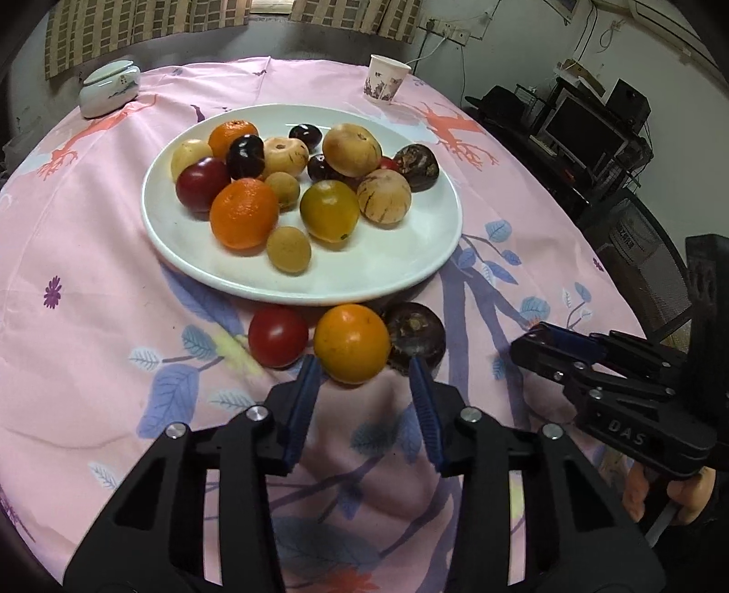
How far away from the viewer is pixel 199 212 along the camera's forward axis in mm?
164

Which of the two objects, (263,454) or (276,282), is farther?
(276,282)

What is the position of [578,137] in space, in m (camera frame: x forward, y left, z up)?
(0.937, -1.074, 0.760)

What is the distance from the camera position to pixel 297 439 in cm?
7.7

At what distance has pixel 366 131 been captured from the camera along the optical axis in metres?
0.19

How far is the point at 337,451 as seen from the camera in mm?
121

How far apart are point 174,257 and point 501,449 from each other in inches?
6.25

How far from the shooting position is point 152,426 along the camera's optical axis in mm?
98

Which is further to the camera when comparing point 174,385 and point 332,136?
point 332,136

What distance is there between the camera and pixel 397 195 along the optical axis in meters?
0.19

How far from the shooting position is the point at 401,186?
0.633 ft

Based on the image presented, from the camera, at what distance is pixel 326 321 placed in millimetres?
125

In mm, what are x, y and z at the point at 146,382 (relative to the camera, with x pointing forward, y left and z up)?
(109, 116, -49)

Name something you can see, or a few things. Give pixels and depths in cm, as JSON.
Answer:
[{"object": "white plate", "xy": [410, 256], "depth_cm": 19.8}, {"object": "orange fruit", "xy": [352, 343], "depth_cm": 12.0}, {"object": "paper cup", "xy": [387, 79], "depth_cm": 36.6}, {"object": "red fruit", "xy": [278, 336], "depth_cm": 12.6}]

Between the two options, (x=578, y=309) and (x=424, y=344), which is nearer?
(x=424, y=344)

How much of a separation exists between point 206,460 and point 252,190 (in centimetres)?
14.2

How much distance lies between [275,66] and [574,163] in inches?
53.87

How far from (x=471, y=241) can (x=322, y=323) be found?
17.3 centimetres
